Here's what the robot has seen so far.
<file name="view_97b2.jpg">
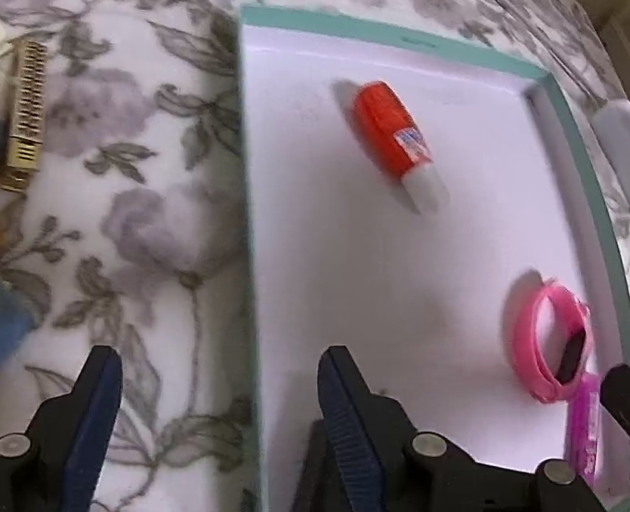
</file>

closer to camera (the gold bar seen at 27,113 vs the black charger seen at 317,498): The black charger.
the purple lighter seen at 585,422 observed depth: 8.7 inches.
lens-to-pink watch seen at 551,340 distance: 9.5 inches.
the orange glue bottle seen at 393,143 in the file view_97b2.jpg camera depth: 9.0 inches.
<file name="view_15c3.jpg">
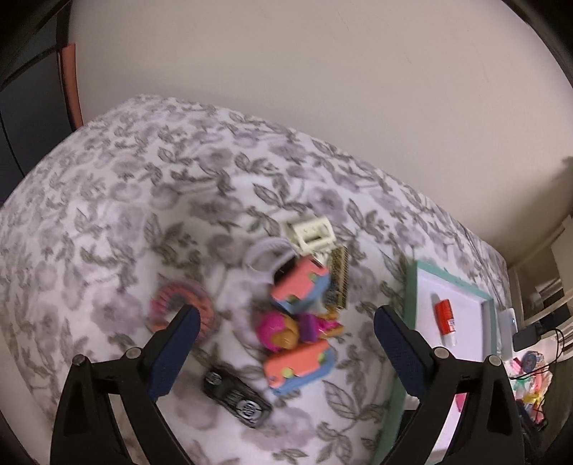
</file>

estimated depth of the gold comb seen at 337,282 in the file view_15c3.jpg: 9.7 inches.
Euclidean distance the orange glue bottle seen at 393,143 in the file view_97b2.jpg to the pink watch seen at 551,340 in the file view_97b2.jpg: 5.7 inches.
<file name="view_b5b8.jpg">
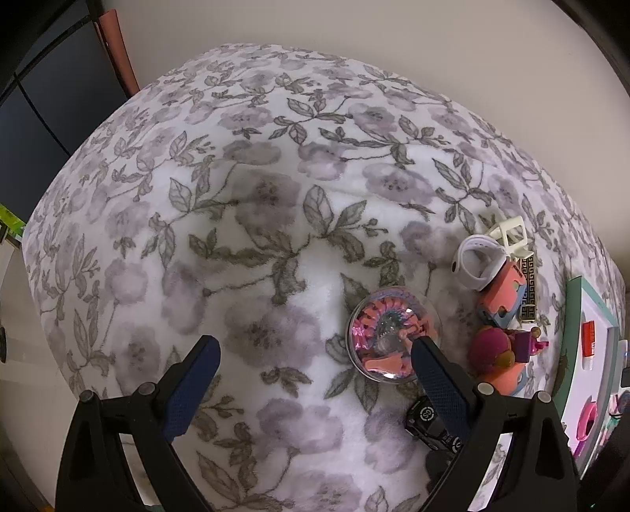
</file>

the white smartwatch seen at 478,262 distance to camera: 8.1 inches.
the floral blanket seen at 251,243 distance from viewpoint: 8.0 inches.
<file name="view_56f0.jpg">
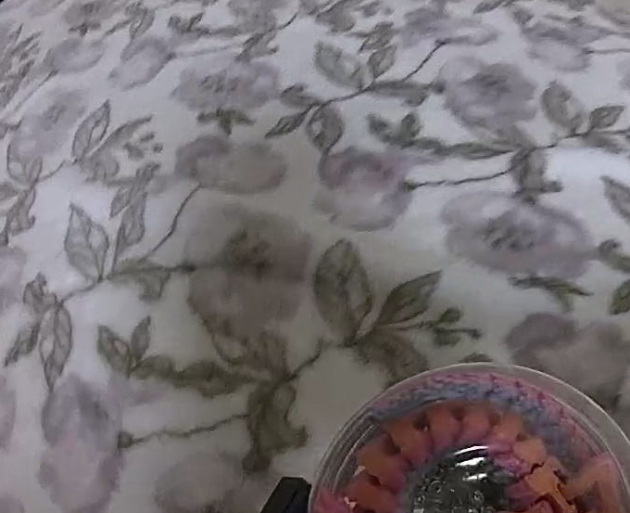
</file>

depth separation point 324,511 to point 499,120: 8.9 inches.
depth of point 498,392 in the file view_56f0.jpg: 4.1 inches.
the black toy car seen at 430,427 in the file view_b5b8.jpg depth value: 5.5 inches.
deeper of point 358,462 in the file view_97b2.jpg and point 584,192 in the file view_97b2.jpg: Point 584,192 in the file view_97b2.jpg.
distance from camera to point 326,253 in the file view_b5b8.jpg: 8.0 inches.
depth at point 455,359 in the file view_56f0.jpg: 9.5 inches.
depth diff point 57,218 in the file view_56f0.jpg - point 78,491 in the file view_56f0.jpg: 3.6 inches.
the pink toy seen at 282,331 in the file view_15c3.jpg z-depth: 7.3 inches.
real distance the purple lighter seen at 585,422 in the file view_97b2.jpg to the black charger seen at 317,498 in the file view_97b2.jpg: 6.7 inches.
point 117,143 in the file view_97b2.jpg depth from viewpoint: 8.0 inches.
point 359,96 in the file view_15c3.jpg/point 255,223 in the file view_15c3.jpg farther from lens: Point 359,96 in the file view_15c3.jpg.
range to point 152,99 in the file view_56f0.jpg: 14.4 inches.
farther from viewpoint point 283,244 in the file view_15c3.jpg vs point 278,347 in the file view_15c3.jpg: Point 283,244 in the file view_15c3.jpg.
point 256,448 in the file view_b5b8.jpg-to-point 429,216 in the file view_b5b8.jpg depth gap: 2.7 inches.
